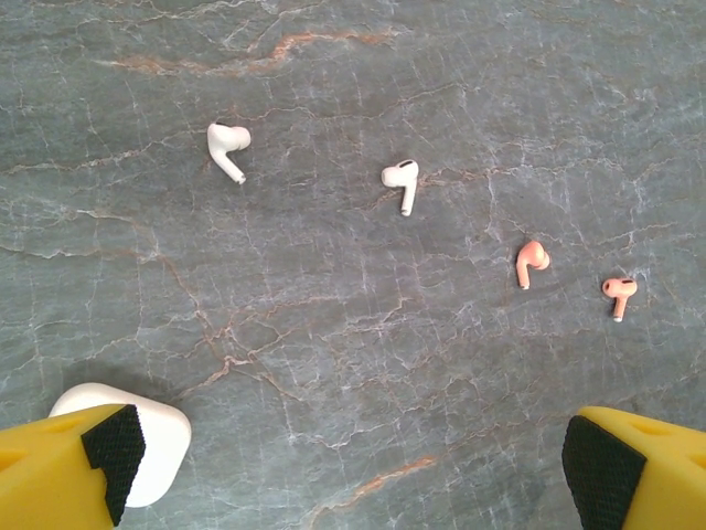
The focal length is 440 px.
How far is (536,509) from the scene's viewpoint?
280mm

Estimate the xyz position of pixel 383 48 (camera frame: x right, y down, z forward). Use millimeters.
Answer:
(23, -142, 281)

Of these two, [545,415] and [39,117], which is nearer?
[39,117]

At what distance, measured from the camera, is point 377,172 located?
0.883 feet

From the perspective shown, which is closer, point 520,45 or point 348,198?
point 348,198

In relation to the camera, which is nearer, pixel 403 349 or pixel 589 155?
pixel 403 349

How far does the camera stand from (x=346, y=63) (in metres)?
0.27

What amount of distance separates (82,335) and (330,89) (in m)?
0.19

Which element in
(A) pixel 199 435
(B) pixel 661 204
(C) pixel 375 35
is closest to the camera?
(A) pixel 199 435

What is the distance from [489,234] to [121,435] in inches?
10.04

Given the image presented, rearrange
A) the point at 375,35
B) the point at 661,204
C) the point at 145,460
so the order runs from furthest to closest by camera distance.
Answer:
the point at 661,204 > the point at 375,35 > the point at 145,460

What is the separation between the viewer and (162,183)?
8.84 inches

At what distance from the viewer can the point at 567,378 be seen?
0.991ft

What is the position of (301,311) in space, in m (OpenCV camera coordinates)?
(-0.026, 0.026, 0.242)

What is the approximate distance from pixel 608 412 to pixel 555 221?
256 mm

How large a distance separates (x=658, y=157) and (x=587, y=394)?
0.700ft

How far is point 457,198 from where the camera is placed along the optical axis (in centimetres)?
28.7

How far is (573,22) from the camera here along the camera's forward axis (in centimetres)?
34.7

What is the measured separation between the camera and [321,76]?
263 millimetres

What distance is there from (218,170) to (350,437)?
165 mm

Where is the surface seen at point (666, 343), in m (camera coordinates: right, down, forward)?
(0.253, 0.062, 0.341)

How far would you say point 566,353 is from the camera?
0.30 meters

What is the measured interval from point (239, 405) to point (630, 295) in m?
0.28
